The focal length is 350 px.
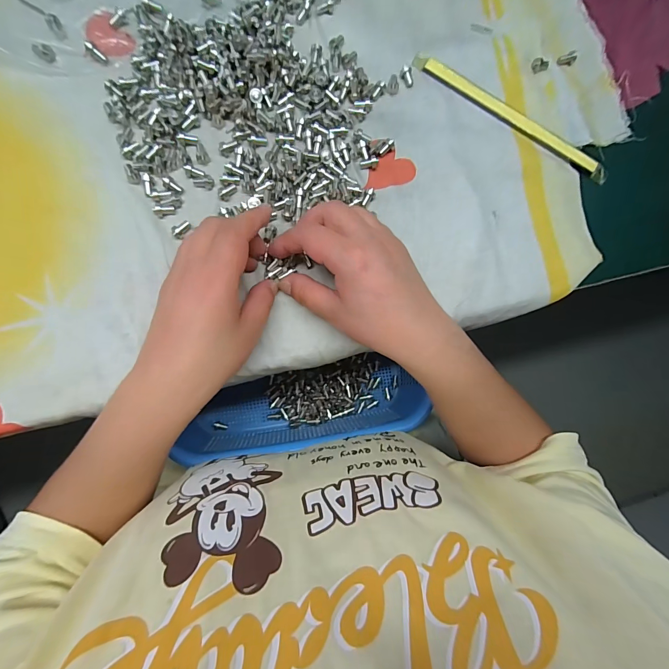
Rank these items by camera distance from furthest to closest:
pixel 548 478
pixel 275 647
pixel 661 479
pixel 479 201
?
pixel 661 479, pixel 479 201, pixel 548 478, pixel 275 647

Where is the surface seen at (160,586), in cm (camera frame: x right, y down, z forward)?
(-9.1, 13.1, 18.3)

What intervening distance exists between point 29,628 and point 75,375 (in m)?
0.148

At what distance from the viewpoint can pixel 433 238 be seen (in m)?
0.296

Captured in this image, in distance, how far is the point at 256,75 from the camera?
27.9cm

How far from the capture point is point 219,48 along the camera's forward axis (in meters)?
0.275

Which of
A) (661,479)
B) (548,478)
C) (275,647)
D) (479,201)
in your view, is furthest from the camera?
(661,479)

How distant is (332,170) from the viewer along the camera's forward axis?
0.286 meters

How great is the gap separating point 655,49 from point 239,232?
429 mm

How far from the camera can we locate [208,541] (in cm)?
20.2

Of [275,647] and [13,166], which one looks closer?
[275,647]

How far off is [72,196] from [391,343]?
26.6cm

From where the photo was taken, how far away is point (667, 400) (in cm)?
140.2

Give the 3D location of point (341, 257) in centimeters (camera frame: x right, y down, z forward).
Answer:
(0.5, -5.0, 22.6)

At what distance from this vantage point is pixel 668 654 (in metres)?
0.158

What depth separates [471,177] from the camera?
300 millimetres

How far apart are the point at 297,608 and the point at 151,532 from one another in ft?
0.332

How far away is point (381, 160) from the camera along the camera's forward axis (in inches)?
11.65

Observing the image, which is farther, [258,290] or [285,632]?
[258,290]

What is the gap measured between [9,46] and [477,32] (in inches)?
14.92

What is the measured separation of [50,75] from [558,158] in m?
0.422

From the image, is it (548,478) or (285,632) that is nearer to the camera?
(285,632)

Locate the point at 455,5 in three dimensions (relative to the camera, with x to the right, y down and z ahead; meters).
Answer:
(0.108, -0.293, 0.312)
